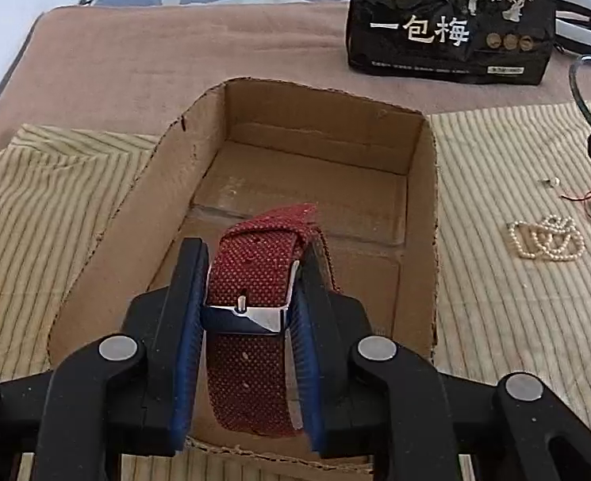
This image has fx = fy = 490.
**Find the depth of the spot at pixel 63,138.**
That's 389 mm.

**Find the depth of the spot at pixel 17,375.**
That's 256 mm.

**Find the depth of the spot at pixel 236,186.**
That's 360 mm.

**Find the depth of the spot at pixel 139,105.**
That's 439 mm.

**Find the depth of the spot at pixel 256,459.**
That's 199 mm.

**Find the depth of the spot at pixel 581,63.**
That's 530 mm.

